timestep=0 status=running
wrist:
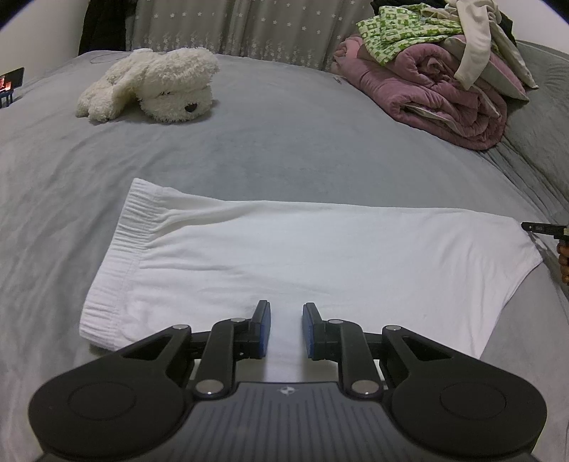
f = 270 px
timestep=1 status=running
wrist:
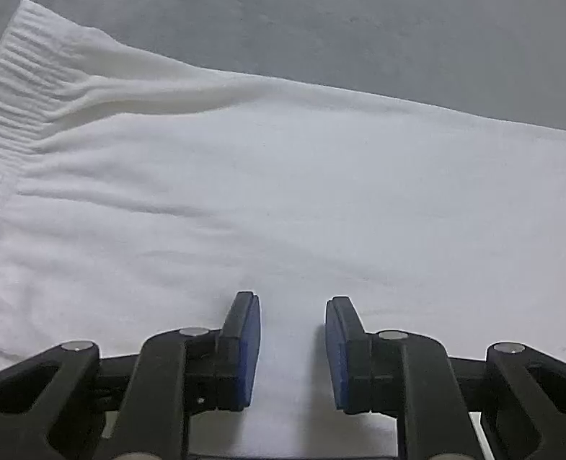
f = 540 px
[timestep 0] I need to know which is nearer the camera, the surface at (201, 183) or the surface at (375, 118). The surface at (201, 183)
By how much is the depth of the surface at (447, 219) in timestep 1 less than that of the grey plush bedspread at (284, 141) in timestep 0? 143 mm
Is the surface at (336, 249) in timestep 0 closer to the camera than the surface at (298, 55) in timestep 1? Yes
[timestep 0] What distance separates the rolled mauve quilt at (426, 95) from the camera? ~647 mm
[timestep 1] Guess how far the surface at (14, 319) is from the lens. ~131 mm
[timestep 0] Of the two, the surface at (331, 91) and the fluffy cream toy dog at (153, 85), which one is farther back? The surface at (331, 91)
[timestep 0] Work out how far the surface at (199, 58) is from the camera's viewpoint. ~311 mm
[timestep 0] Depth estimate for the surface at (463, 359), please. ~62 mm
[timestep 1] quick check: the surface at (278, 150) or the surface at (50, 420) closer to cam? The surface at (50, 420)
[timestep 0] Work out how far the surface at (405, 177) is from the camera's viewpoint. ~387 mm
